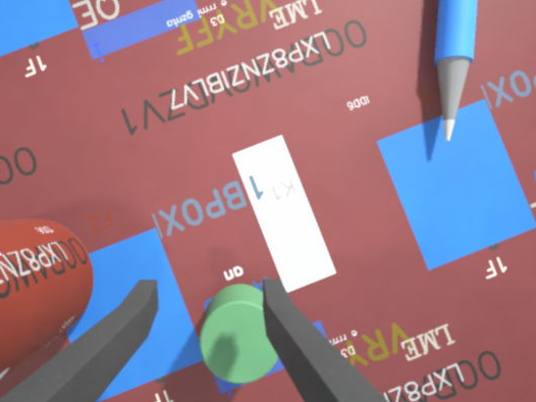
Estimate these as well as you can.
In the camera's picture, would you move the gripper up or down to point at the marker? Go up.
lateral/vertical alignment correction for the cylinder at column 236, row 336 Adjust 1.0 cm right and 3.1 cm down.
Gripper needs to go left or right to reach the marker? I'd say right.
how much to move the arm left or right and up or down so it lines up with the spot at pixel column 469, row 61 I'd say 13.3 cm right and 9.3 cm up.
Approach-axis distance from fingertips to the cylinder at column 236, row 336, please. About 1.8 cm along the axis.
What is the projected distance from the fingertips to the marker along the approach direction? 7.3 cm forward.
